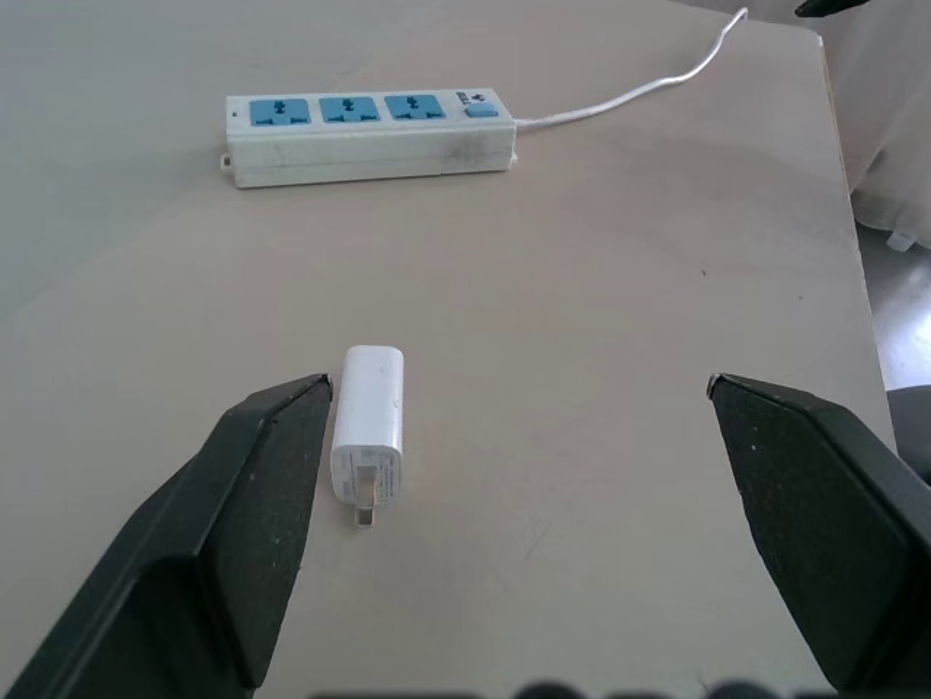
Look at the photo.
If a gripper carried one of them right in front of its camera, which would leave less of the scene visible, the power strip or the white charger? the power strip
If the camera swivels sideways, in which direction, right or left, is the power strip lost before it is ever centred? right
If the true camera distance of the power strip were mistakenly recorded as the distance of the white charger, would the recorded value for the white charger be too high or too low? too high
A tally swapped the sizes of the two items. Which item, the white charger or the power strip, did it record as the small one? the power strip
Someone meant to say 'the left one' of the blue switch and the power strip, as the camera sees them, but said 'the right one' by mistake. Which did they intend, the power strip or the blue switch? the power strip
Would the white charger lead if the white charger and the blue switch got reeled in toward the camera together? yes
